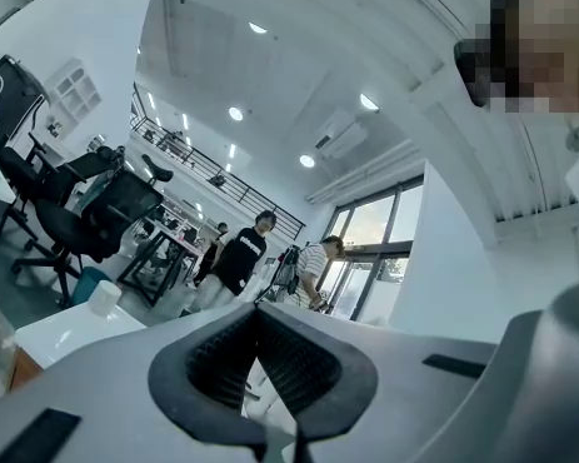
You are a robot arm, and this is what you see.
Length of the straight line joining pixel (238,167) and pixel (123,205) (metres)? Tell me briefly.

Straight line: 5.92 m.

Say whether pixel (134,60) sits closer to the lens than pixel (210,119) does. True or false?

true

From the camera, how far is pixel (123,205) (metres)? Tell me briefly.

Estimated at 1.16 m.

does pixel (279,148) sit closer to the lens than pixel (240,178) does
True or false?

true

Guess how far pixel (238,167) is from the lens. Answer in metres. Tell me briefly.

6.61 m from the camera.

